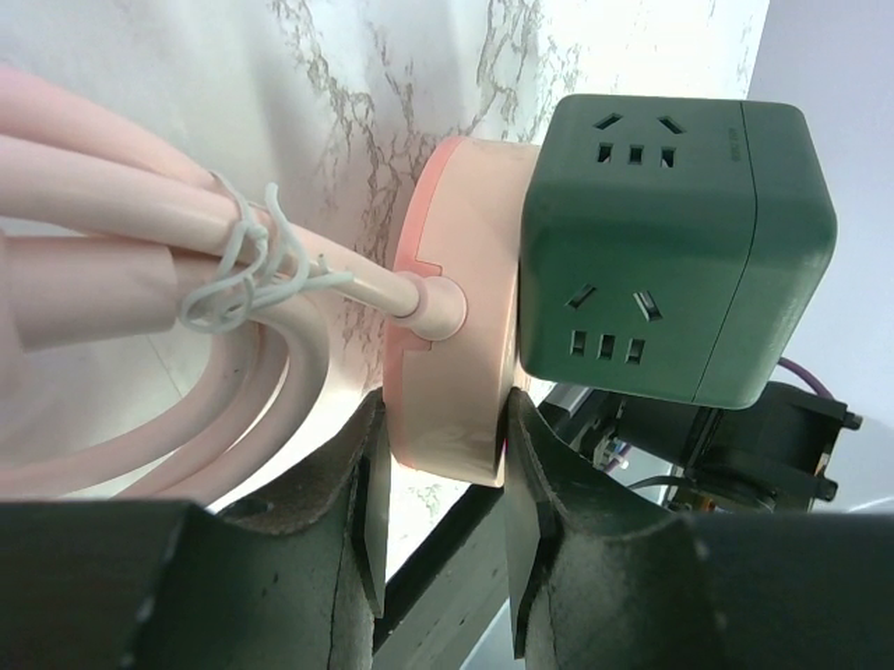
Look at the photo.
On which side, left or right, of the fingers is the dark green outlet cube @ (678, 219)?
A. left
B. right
B
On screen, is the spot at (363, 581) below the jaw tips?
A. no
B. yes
B
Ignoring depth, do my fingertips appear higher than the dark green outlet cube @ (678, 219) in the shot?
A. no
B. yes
A
